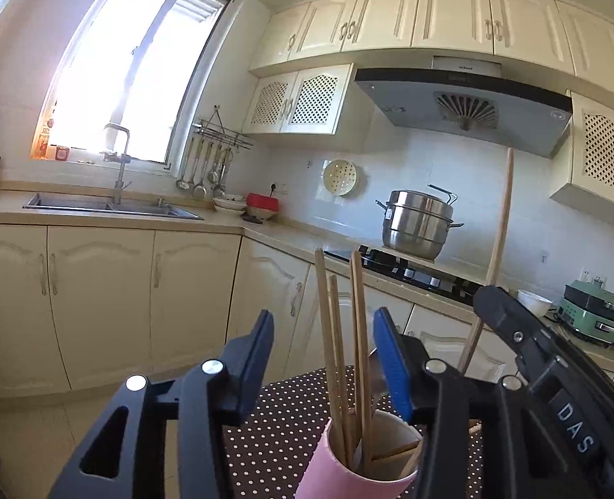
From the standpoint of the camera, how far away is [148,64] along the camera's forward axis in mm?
1051

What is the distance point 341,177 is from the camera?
58.14 inches

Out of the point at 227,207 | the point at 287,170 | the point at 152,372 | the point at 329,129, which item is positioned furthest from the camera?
the point at 287,170

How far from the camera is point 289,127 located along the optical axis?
1.38m

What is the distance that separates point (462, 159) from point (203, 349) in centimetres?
160.3

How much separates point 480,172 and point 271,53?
1.47m

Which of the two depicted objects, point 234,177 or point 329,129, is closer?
point 329,129

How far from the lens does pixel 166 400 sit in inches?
2.50

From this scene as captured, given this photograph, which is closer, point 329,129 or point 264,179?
point 329,129

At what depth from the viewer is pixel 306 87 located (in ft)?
4.37

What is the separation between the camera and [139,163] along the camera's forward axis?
3.865 feet

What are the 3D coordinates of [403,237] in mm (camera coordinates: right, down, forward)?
(370, -47, 975)

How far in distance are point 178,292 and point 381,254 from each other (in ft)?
2.70

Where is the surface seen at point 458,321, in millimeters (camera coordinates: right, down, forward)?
(432, 207, 652)

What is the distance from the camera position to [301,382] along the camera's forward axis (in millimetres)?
361

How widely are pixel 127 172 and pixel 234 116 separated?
775mm

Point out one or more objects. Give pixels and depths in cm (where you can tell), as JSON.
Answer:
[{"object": "metal spoon", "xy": [376, 375]}, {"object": "dark polka-dot tablecloth", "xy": [272, 435], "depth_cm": 25.6}, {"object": "pink cup", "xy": [345, 478]}]

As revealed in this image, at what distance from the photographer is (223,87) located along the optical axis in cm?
140.3
